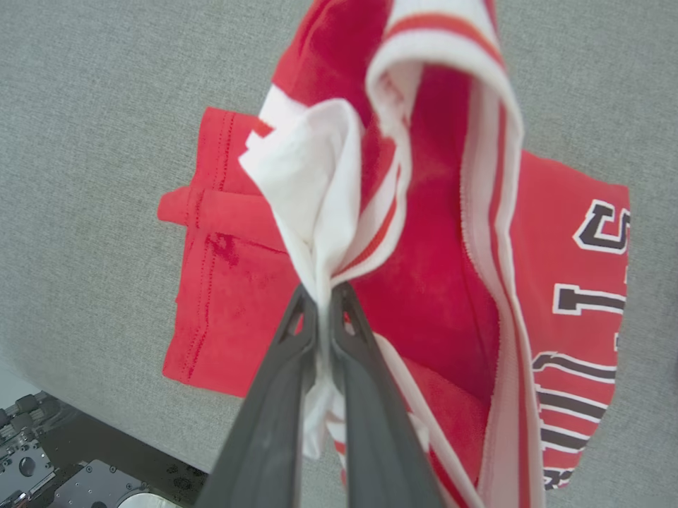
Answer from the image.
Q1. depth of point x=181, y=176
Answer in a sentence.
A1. In camera coordinates, point x=181, y=176 has a depth of 8.1 inches.

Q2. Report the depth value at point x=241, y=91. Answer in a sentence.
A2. The scene depth at point x=241, y=91 is 8.1 inches.

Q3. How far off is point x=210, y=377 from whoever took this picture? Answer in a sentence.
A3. The distance between the lens and point x=210, y=377 is 8.0 inches.

